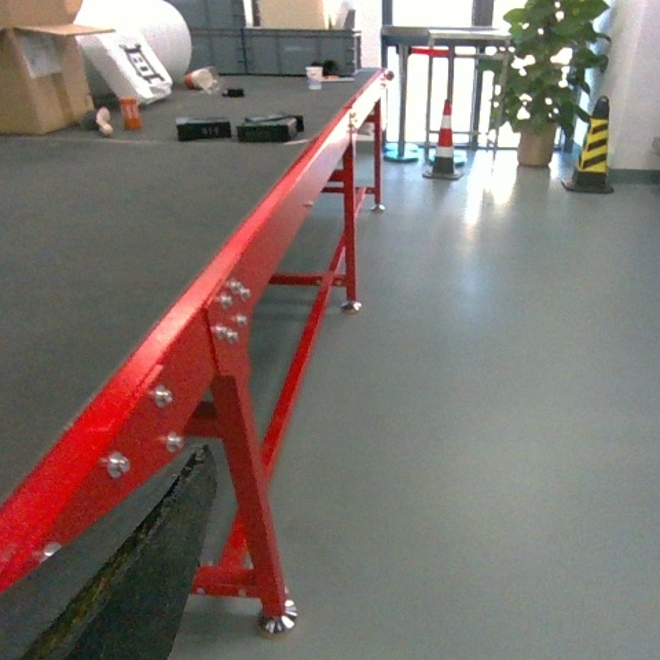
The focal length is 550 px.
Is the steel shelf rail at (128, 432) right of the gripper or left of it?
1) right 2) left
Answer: 2)
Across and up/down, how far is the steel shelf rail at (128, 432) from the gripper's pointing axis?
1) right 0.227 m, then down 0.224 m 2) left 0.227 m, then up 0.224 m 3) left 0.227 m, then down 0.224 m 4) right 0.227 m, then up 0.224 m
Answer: 3)
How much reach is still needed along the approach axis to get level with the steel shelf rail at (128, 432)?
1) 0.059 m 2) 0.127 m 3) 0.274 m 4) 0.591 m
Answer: 3)
